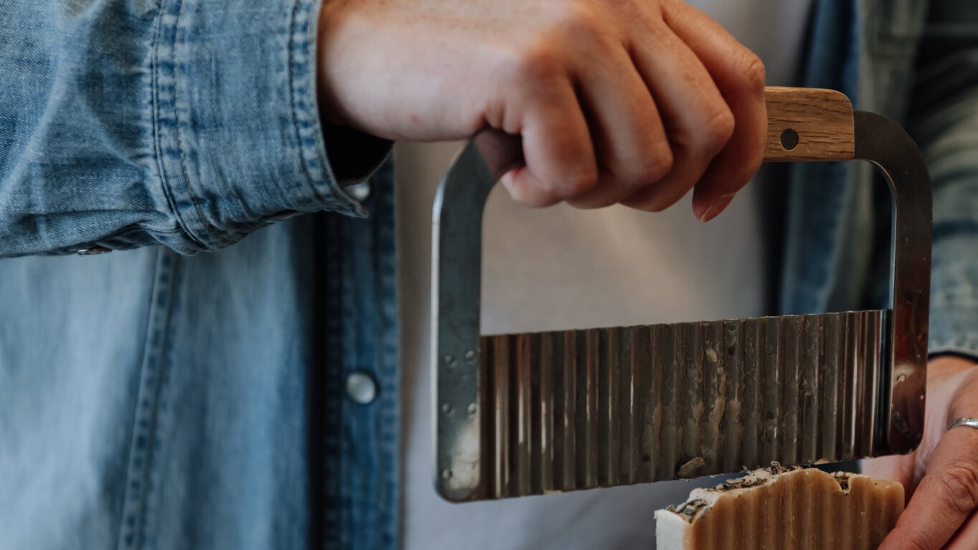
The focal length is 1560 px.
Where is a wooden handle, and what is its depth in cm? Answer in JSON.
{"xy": [808, 125], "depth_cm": 51.5}
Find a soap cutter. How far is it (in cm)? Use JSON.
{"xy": [680, 363], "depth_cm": 52.1}
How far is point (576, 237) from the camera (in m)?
0.64
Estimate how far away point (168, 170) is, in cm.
47.7
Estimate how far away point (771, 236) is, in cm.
71.5
